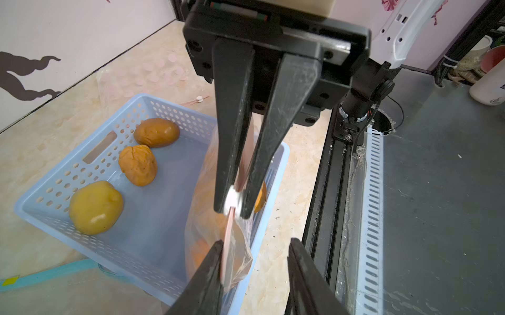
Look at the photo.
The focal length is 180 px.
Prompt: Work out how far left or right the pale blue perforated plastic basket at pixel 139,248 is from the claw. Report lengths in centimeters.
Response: 18.9 centimeters left

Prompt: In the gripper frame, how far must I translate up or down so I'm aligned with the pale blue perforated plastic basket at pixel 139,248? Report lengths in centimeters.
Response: 17.7 centimeters down

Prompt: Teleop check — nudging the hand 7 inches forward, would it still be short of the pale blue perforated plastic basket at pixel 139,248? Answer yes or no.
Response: No

